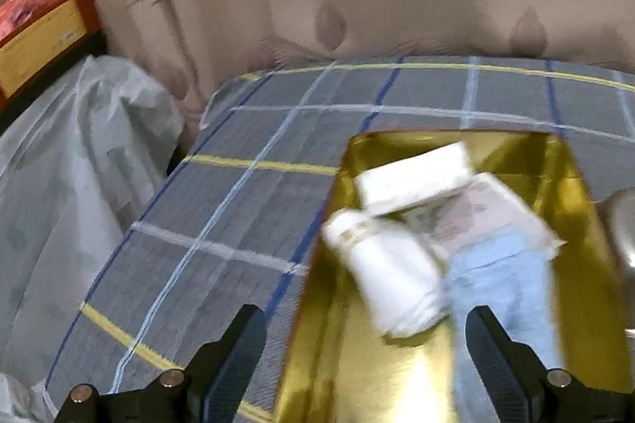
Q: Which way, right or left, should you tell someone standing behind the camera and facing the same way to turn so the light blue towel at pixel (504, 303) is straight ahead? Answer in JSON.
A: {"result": "right"}
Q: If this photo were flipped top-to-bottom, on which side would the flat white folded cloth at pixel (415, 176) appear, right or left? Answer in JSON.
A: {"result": "right"}
